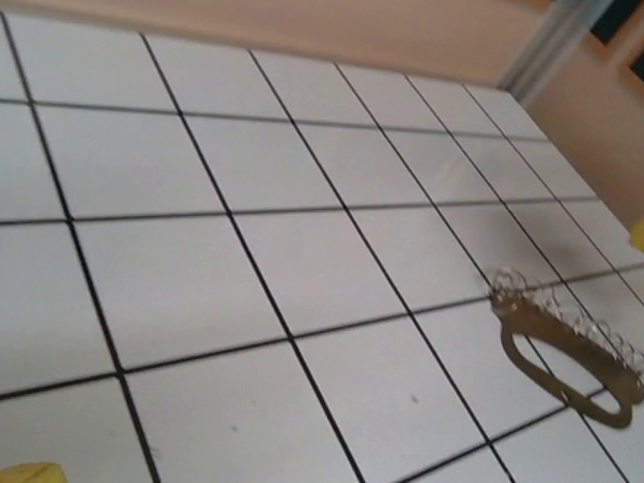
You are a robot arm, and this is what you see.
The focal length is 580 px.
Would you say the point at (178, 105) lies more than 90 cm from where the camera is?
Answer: no
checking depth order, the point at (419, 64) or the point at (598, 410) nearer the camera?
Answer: the point at (598, 410)
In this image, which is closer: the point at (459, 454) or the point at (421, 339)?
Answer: the point at (459, 454)
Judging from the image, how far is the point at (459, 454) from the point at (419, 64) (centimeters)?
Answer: 52.1 cm
